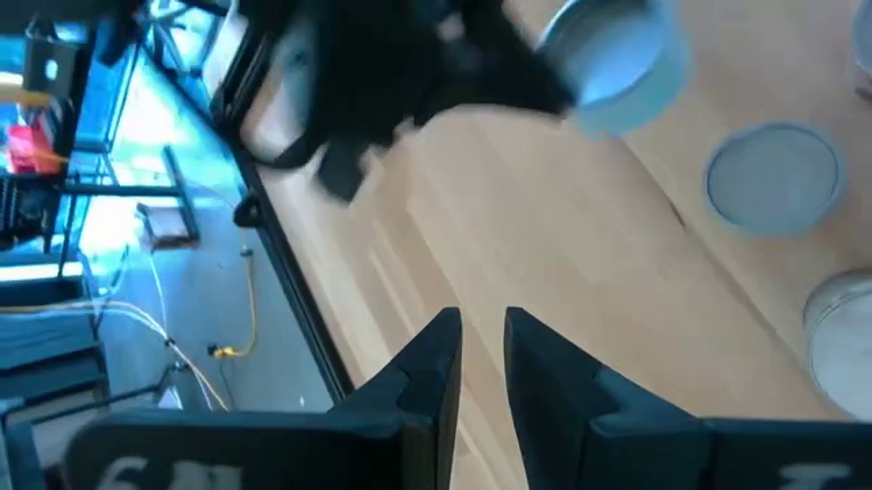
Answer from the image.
How far must I push the gripper forward so the fingertips line up with the large can seen at (x=839, y=300)? [centimeters] Answer in a sentence.
Answer: The forward offset of the large can seen at (x=839, y=300) from the gripper's fingertips along the tool axis is 9cm.
left/right distance from the fingertips to the large can seen at (x=839, y=300)
[centimeters] Answer in a sentence.
Answer: Measured left/right from the fingertips, the large can seen at (x=839, y=300) sits 18cm to the right.
